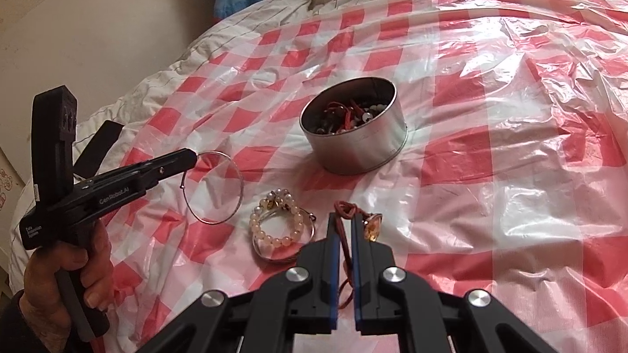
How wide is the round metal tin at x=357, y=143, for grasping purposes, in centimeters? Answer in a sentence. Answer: The round metal tin at x=357, y=143 is roughly 8.8 centimeters across.
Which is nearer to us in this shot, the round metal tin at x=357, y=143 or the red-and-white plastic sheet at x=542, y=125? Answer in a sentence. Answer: Of the red-and-white plastic sheet at x=542, y=125 and the round metal tin at x=357, y=143, the one nearer the lens is the red-and-white plastic sheet.
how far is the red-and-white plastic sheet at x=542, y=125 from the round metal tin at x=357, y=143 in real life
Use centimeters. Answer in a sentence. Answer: A straight line from the round metal tin at x=357, y=143 to the red-and-white plastic sheet at x=542, y=125 would be 15.3 centimeters long.
